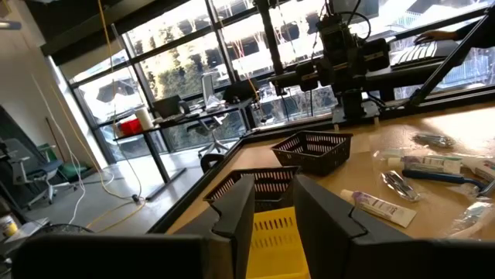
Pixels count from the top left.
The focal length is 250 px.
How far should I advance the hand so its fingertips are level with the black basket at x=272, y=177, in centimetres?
33.6

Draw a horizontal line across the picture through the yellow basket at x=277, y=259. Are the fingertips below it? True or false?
false

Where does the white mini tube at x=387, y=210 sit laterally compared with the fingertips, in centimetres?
18.6 to the right

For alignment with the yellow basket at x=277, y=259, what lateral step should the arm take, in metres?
0.026 to the right

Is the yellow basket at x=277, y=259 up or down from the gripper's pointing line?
down

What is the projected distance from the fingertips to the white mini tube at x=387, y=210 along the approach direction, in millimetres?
204

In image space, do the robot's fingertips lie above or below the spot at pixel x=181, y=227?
above

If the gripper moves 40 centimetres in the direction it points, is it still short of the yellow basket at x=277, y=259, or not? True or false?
false

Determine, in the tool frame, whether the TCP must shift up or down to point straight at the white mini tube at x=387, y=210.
down

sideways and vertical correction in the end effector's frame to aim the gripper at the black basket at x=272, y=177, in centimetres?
3.3 to the right; 17.6 down

